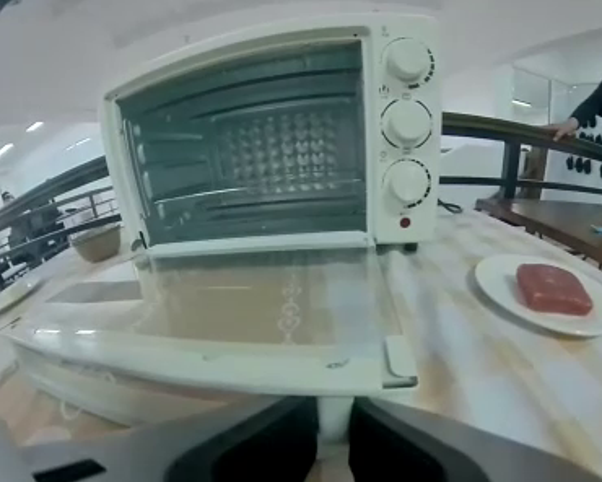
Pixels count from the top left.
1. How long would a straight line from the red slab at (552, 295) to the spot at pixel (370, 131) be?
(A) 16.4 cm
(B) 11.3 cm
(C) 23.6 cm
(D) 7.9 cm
(C) 23.6 cm
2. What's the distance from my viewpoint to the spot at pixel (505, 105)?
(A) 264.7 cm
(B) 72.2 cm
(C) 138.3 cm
(A) 264.7 cm
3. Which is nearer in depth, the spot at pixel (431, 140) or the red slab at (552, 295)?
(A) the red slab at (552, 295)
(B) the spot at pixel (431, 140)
(A) the red slab at (552, 295)
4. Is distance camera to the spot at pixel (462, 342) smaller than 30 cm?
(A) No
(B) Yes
(B) Yes
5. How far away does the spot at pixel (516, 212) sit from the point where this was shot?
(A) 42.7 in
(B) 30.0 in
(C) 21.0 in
(C) 21.0 in
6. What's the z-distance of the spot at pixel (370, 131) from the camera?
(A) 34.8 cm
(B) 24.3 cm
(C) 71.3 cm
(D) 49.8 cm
(B) 24.3 cm
